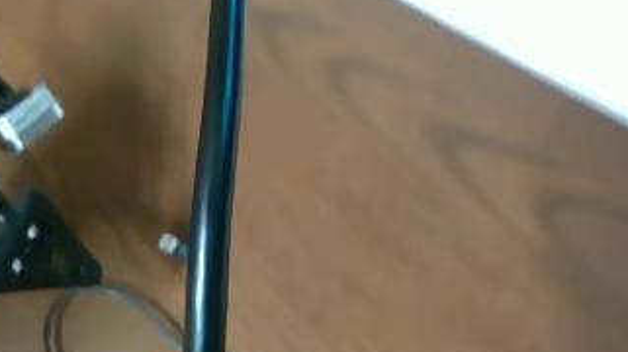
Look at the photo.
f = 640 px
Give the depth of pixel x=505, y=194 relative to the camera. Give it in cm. 53.6 centimeters
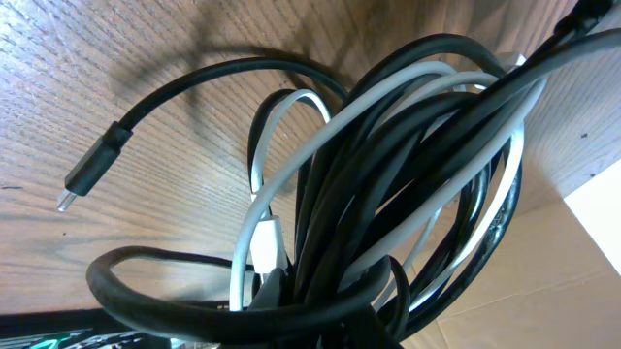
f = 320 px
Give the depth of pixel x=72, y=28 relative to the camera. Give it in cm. 8.9 centimeters
